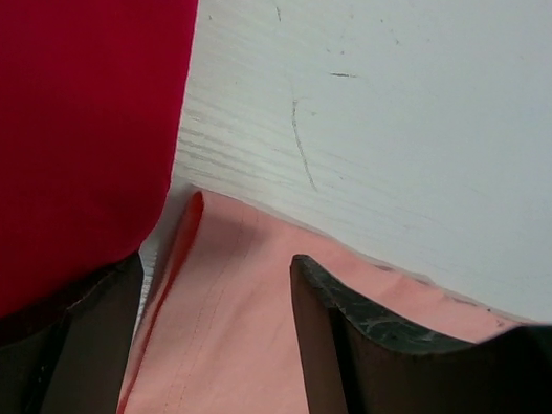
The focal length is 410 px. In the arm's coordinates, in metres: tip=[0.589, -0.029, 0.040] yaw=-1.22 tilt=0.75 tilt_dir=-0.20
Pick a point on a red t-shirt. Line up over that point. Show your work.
Red t-shirt: at (46, 68)
Spot straight below the gripper: (201, 252)
Gap right in the image ≈ -0.050 m
Gap up in the image ≈ 0.064 m
Image right, in the arm's axes = (cos(yaw), sin(yaw)) = (cos(-1.22), sin(-1.22)) = (0.344, -0.939)
Image up, in the arm's axes = (-sin(yaw), cos(yaw)) = (0.939, 0.344)
Move = gap right × image right + gap up × image up = -0.050 × (0.344, -0.939) + 0.064 × (0.939, 0.344) = (0.043, 0.069) m
Goal = tip + move = (0.589, -0.029) + (0.043, 0.069) = (0.632, 0.040) m
Length of the move = √(0.043² + 0.069²) = 0.081 m
Lined up already (within 0.02 m)? 0.081 ≥ 0.02, so no
